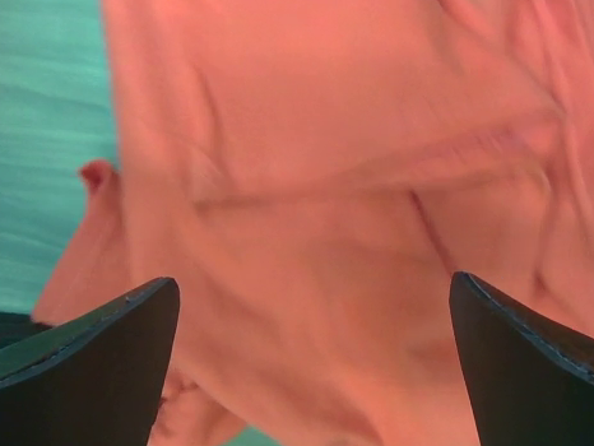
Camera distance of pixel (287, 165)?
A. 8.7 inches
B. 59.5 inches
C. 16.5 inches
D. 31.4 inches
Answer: A
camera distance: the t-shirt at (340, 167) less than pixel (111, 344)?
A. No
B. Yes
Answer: A
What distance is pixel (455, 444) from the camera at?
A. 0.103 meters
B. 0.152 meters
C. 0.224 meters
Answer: C
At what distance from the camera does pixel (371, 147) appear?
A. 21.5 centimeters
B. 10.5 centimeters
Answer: A
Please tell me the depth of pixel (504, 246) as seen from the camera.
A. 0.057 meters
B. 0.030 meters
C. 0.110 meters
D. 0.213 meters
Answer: D
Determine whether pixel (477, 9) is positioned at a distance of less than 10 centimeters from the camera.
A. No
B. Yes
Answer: A
